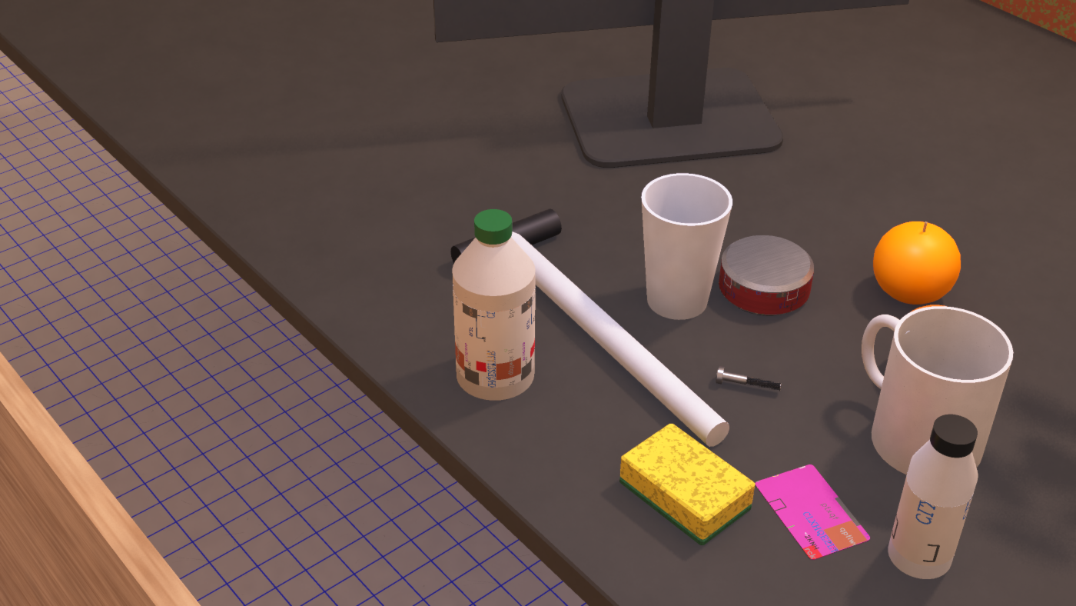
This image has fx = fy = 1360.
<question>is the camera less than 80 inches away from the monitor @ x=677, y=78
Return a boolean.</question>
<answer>true</answer>
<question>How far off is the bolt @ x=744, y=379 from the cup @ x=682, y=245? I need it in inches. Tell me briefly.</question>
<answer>Close to 5.0 inches.</answer>
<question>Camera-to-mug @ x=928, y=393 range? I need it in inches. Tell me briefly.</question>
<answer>Roughly 40.8 inches.</answer>
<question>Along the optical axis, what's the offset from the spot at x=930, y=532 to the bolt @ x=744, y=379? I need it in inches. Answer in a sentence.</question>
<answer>The bolt @ x=744, y=379 is farther by 7.2 inches.</answer>
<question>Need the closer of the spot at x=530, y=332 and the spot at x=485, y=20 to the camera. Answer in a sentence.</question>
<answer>The spot at x=530, y=332 is in front.</answer>
